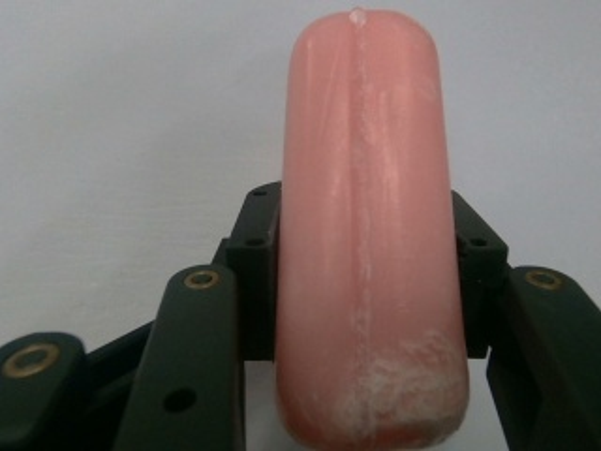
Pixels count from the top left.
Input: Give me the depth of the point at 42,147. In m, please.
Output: It's about 0.121 metres away.
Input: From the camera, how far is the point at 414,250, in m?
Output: The depth is 0.074 metres.
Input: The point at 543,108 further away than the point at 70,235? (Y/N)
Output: Y.
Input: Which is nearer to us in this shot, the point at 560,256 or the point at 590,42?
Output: The point at 560,256 is nearer the lens.
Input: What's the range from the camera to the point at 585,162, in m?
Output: Its depth is about 0.135 metres.
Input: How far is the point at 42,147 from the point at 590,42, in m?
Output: I'd say 0.195 metres.
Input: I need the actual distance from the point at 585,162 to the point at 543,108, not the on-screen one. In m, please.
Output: Straight line: 0.024 metres.
